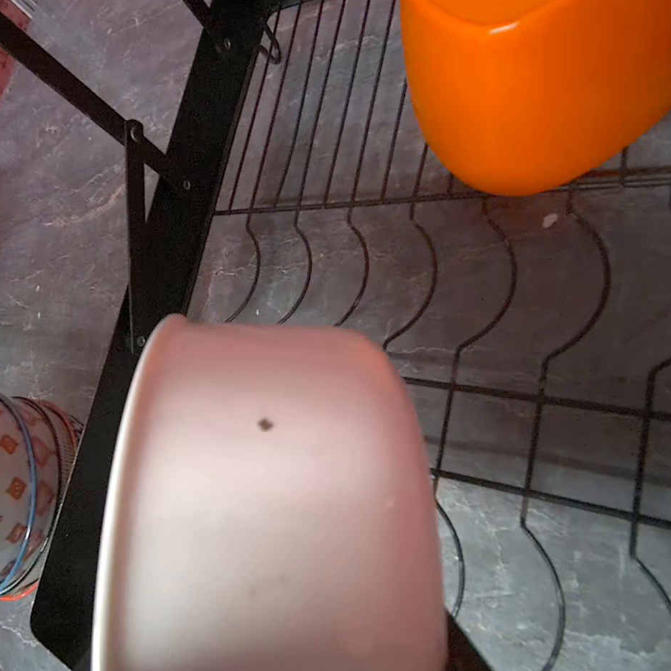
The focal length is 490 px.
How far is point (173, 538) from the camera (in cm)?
7.1
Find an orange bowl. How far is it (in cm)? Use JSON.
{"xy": [554, 35], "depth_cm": 16.2}
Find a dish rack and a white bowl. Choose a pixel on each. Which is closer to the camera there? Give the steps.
Dish rack: pixel (664, 460), depth ≈ 17.9 cm
White bowl: pixel (272, 618), depth ≈ 6.9 cm
Depths: 6.9 < 17.9
Closer to the camera: white bowl
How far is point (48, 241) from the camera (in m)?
0.48
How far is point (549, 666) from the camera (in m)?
0.19
